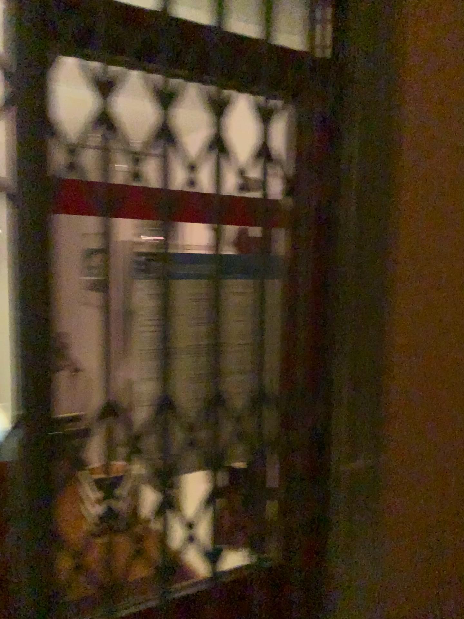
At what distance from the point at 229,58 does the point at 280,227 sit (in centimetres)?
43

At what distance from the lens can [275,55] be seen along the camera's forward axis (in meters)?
1.30

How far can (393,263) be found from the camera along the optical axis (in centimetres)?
143

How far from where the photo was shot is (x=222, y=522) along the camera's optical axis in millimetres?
1295

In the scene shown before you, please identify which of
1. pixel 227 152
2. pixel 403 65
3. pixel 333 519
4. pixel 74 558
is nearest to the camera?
pixel 74 558

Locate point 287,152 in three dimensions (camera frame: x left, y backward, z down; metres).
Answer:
(-0.15, -1.36, -0.40)

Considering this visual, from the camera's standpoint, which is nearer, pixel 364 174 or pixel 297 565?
pixel 364 174

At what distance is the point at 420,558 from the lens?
1601 millimetres

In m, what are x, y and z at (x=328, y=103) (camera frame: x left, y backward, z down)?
(-0.26, -1.40, -0.54)

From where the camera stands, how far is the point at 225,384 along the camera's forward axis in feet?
4.66

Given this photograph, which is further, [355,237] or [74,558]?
[355,237]

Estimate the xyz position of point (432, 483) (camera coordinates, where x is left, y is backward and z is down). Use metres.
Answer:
(-0.63, -1.61, 0.56)

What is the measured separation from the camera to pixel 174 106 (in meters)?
1.91

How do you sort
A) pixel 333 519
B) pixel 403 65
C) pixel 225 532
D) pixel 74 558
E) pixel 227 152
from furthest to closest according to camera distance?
pixel 227 152 → pixel 333 519 → pixel 403 65 → pixel 225 532 → pixel 74 558

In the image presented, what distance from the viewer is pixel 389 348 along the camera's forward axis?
1.44 meters

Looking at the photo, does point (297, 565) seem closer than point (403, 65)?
No

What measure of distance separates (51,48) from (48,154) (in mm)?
202

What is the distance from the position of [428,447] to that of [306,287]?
636 millimetres

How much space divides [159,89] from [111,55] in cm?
69

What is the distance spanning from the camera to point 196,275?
1312 mm

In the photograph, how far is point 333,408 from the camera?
4.81ft

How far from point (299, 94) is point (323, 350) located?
2.32ft

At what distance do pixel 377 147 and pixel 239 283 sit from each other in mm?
514
